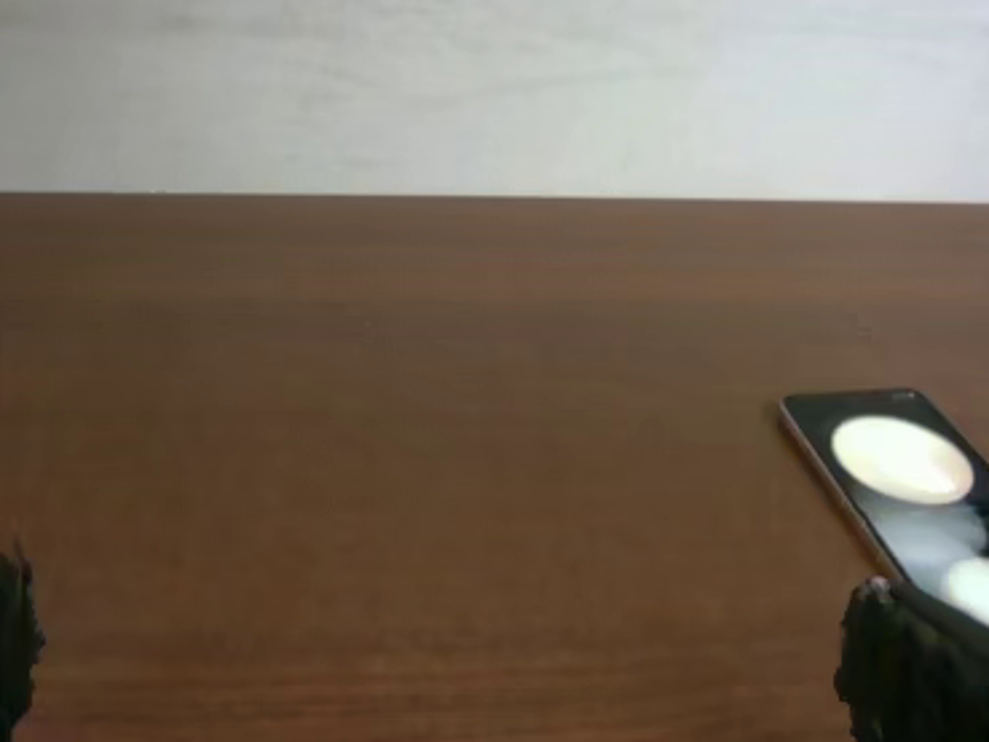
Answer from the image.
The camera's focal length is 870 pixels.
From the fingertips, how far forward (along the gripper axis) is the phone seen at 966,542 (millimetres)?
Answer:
192 mm
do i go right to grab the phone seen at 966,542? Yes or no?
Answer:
yes
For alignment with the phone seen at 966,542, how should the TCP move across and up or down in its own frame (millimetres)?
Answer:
198 mm right, 156 mm down
